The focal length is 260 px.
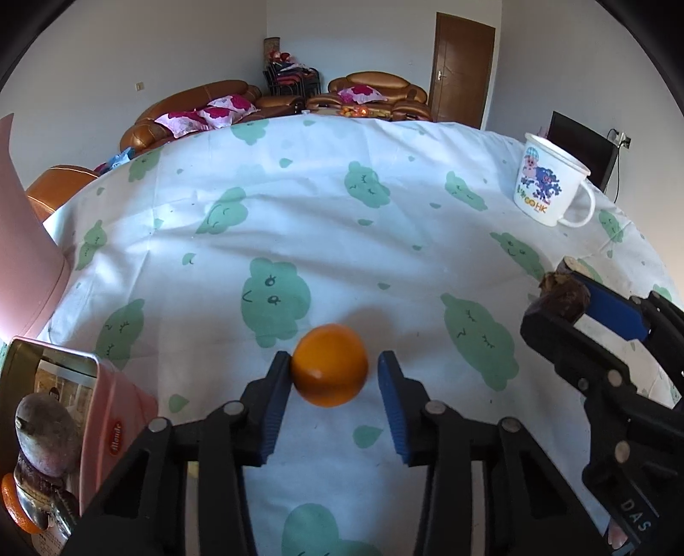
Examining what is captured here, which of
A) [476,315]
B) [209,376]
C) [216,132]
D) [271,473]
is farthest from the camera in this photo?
[216,132]

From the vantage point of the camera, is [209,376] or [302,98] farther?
[302,98]

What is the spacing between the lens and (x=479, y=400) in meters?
0.115

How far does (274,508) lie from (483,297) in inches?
6.95

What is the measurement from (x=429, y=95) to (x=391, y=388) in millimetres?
4304

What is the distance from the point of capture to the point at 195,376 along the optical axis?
12.4 centimetres

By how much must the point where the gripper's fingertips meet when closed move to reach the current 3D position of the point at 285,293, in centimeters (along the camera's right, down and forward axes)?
(-3.0, -3.4, 3.1)

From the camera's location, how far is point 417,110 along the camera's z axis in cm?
244.0

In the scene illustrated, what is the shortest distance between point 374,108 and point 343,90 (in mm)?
806

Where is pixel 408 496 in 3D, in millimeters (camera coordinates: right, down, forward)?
(33, 91, 87)

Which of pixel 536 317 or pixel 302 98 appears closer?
pixel 536 317

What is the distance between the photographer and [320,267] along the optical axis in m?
0.175

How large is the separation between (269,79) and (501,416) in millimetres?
4279

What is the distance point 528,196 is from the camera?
23.9cm

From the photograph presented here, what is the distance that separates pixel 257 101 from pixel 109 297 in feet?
11.115

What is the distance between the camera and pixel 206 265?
7.00 inches

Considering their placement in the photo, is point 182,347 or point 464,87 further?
point 464,87

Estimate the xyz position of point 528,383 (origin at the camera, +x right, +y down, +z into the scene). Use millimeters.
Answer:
(116, 54, 117)

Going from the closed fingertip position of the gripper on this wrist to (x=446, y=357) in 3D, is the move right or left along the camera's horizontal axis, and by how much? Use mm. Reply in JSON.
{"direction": "right", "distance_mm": 61}

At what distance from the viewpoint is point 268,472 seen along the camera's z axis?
95 millimetres

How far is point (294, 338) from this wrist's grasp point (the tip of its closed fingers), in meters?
0.026

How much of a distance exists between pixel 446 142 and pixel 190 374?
354 mm

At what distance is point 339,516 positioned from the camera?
0.082m

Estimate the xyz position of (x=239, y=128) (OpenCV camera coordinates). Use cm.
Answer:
(-10.7, -18.4, 23.7)

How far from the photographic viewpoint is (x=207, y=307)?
6.08 inches

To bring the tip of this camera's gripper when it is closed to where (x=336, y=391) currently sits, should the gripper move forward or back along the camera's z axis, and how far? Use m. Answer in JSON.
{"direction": "back", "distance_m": 0.031}

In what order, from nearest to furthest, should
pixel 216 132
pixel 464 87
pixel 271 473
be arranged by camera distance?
pixel 271 473
pixel 216 132
pixel 464 87
